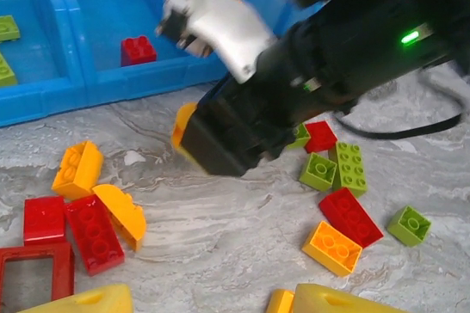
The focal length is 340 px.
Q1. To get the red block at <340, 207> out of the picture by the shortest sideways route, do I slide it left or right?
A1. Right

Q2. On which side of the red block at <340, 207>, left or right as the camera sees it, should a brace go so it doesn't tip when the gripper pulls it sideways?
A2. Left

